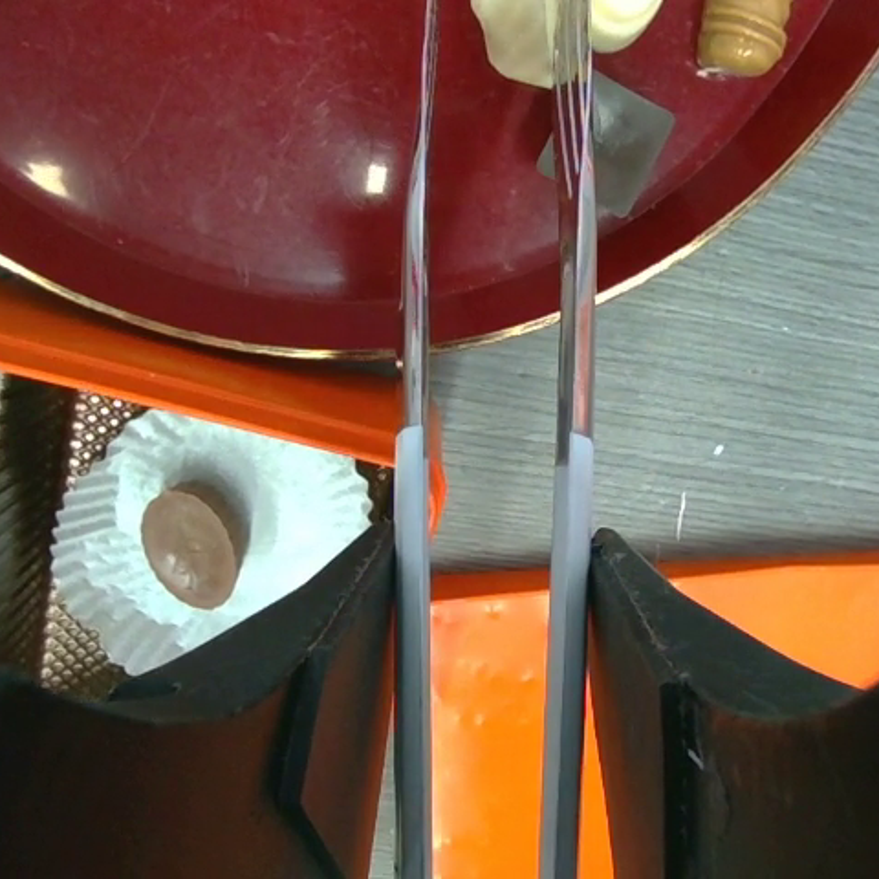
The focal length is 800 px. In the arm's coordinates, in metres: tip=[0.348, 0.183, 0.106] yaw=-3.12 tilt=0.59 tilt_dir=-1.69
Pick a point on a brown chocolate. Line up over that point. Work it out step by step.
Brown chocolate: pixel (193, 526)
Where the gripper would land: (465, 421)
Error right in the image ≈ -0.077 m
Error up in the image ≈ -0.022 m
Image right, in the arm's axes = (cos(yaw), sin(yaw)) = (cos(-3.12), sin(-3.12)) = (-1.000, -0.022)
Image up, in the arm's axes = (-sin(yaw), cos(yaw)) = (0.022, -1.000)
Move = error right × image right + error up × image up = -0.077 × (-1.000, -0.022) + (-0.022) × (0.022, -1.000) = (0.077, 0.024) m
New position = tip + move = (0.348, 0.183) + (0.077, 0.024) = (0.425, 0.207) m
Distance to move = √(0.077² + 0.024²) = 0.081 m
Lined up before the move (within 0.02 m)? 0.081 ≥ 0.02, so no
